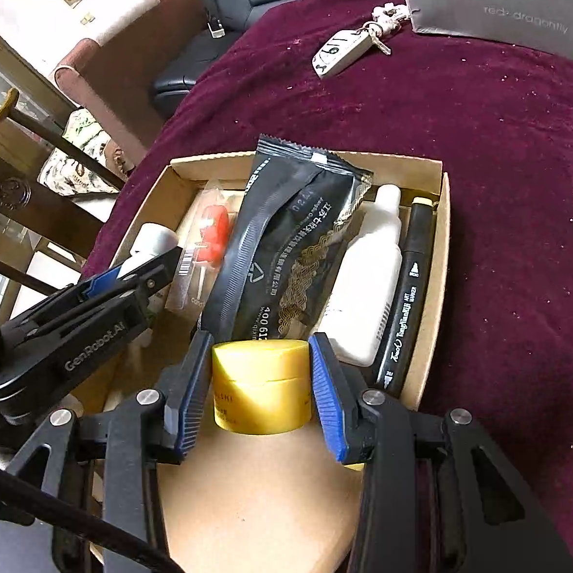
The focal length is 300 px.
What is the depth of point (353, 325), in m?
0.123
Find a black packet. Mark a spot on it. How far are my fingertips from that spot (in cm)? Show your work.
Where the fingertips would meet: pixel (261, 348), depth ≈ 12.9 cm
Black packet: pixel (302, 193), depth ≈ 13.3 cm
Ahead = object depth − fingertip depth = 13.3 − 12.9 = 0.4 cm
Right of the fingertips ≈ 1.9 cm
Down from the fingertips ≈ -7.0 cm
Distance = √(ahead² + right² + down²) = √(0.4² + 1.9² + (-7.0)²) = 7.3 cm
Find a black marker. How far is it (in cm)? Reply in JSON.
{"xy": [396, 349], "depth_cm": 12.0}
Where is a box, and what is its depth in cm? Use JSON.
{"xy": [261, 507], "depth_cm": 12.3}
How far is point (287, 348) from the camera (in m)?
0.101
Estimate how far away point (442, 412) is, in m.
0.112
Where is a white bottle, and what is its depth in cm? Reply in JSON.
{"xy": [353, 323], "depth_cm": 12.3}
